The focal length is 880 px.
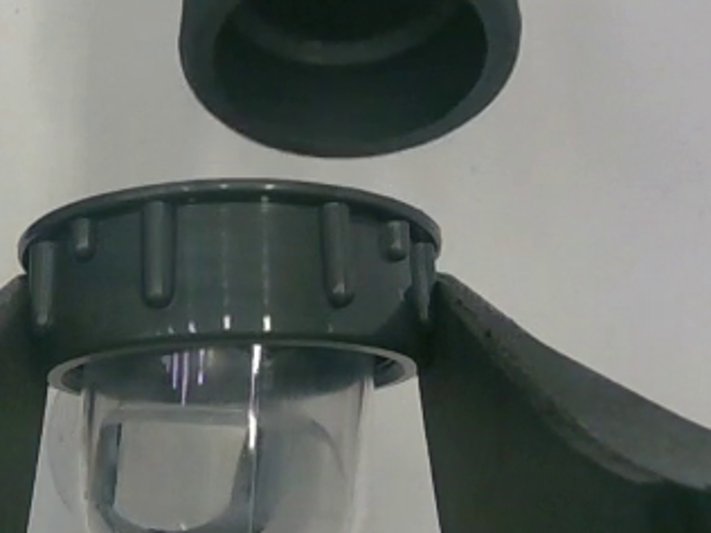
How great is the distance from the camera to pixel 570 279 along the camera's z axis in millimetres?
408

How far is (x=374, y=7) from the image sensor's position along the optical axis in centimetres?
17.0

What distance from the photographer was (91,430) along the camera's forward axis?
0.131m

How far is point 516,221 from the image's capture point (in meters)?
0.402

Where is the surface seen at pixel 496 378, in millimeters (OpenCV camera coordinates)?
(16, 13, 106)

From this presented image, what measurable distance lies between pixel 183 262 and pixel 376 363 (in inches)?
1.47

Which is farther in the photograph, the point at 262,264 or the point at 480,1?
the point at 480,1

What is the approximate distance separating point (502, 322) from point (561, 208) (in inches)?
12.06

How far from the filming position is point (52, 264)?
124 mm

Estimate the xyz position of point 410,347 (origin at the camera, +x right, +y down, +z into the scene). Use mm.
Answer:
(7, 11, 129)

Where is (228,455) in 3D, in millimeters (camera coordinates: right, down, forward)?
(-18, 27, 126)

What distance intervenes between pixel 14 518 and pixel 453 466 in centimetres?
6.1

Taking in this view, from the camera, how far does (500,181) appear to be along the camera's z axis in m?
0.404

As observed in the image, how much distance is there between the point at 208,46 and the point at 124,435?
6.8 centimetres

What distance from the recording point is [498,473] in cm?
10.6

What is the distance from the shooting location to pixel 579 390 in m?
0.100

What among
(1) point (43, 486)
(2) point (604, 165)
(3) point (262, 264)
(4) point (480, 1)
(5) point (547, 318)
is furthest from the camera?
(2) point (604, 165)

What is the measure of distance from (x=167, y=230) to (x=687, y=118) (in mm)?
427

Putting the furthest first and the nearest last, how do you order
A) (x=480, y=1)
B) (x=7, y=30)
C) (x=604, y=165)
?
1. (x=604, y=165)
2. (x=7, y=30)
3. (x=480, y=1)

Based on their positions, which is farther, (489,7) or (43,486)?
(43,486)

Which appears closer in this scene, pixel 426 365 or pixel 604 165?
pixel 426 365

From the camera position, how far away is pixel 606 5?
0.483 m

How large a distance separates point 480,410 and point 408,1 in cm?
8.9
